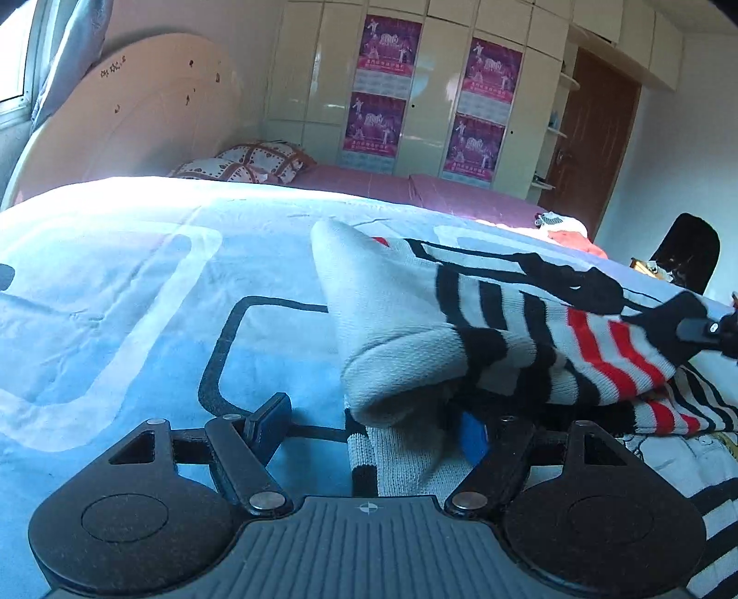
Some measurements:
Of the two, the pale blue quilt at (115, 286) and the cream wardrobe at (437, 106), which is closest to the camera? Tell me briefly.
The pale blue quilt, by the look of it.

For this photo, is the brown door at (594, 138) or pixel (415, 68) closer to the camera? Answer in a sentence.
Pixel (415, 68) is nearer the lens.

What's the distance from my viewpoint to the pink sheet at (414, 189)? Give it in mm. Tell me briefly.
Approximately 1643 millimeters.

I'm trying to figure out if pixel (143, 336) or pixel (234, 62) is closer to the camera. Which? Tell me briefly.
Pixel (143, 336), it seems.

